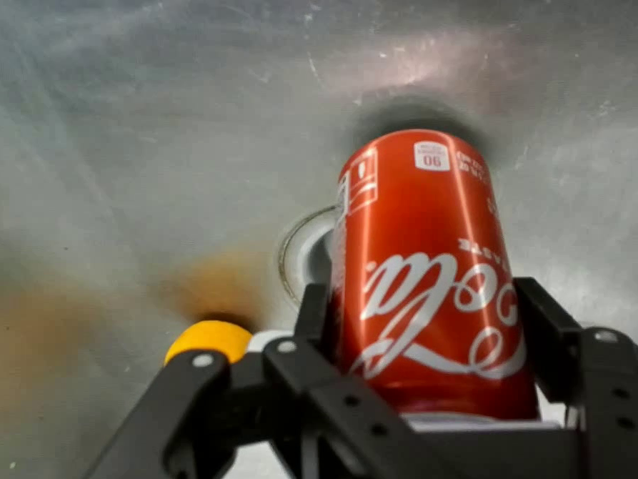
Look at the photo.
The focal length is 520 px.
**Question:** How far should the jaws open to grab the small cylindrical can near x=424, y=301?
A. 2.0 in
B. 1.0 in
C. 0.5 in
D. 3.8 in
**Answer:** A. 2.0 in

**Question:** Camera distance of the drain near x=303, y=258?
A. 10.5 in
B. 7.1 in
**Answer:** A. 10.5 in

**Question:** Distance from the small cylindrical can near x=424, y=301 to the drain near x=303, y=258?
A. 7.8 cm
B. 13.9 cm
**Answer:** B. 13.9 cm

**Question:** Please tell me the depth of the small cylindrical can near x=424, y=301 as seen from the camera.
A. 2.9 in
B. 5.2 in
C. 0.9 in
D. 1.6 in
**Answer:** B. 5.2 in

